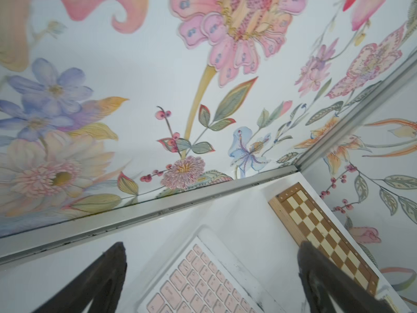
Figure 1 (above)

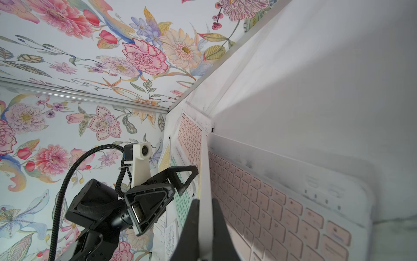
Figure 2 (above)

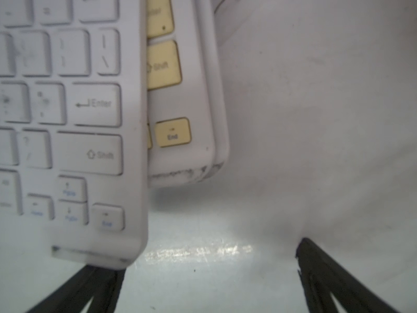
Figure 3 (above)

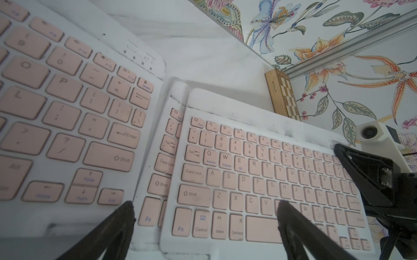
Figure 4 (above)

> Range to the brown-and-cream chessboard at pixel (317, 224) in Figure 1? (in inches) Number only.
15.6
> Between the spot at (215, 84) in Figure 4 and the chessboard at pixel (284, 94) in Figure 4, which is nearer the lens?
spot at (215, 84) in Figure 4
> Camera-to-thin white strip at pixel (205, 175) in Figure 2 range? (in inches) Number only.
4.2
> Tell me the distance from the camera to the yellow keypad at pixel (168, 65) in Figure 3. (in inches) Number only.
2.6
